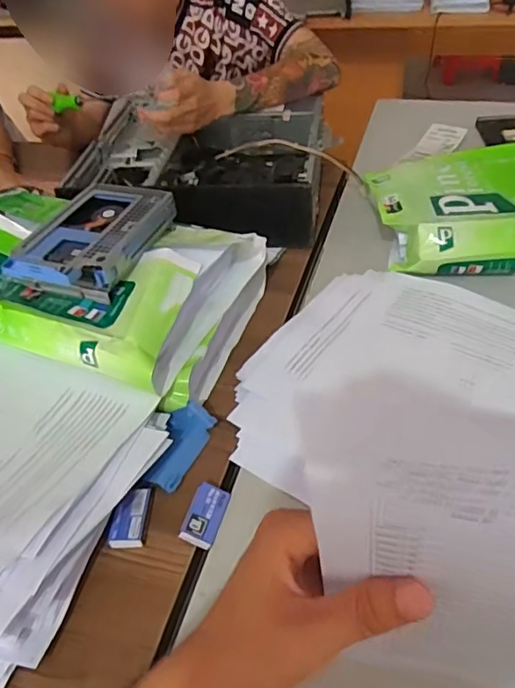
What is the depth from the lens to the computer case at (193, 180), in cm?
87.6
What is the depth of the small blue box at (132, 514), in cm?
48.4
